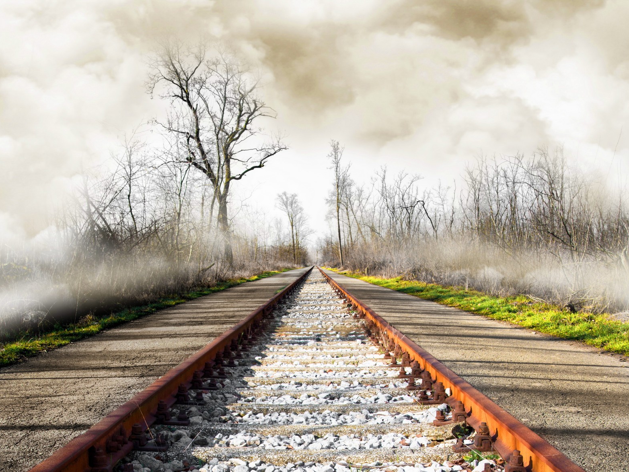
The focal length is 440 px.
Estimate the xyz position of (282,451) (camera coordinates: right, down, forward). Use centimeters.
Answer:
(-18, 119, 244)

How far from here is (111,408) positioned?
10.3 ft

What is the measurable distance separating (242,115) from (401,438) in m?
26.9

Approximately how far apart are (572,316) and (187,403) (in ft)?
21.5

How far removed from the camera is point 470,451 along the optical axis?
2399mm

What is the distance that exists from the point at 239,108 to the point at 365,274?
47.6 ft

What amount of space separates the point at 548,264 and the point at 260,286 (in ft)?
38.4

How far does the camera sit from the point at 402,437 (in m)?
2.63

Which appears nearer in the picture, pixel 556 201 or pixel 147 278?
pixel 556 201

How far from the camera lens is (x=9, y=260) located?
685cm

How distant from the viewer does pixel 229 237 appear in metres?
20.2

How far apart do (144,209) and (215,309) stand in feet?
12.0

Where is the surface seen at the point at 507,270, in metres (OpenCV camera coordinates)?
(4.87, 0.87, 11.16)

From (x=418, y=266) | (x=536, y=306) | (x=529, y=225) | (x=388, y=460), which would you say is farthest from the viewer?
(x=418, y=266)

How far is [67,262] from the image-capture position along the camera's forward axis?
7.59 meters

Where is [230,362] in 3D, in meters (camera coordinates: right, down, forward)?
(-0.88, 1.32, 4.62)

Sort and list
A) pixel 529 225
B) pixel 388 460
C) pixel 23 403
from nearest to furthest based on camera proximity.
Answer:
pixel 388 460 < pixel 23 403 < pixel 529 225

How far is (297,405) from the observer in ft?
10.7

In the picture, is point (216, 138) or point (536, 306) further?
point (216, 138)

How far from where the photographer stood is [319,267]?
7444cm

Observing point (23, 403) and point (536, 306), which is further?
point (536, 306)

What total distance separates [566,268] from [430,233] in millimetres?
10035

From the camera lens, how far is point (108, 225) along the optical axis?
884 cm
